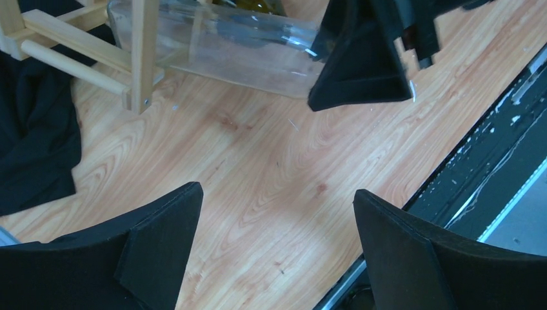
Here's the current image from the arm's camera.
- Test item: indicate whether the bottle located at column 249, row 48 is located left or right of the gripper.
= left
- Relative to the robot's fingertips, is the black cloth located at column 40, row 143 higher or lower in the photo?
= higher
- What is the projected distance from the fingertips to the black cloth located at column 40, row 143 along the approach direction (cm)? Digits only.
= 15.4
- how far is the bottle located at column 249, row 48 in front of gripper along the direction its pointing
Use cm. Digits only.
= 14.4
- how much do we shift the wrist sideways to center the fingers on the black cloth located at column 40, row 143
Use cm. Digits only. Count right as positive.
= -30.8
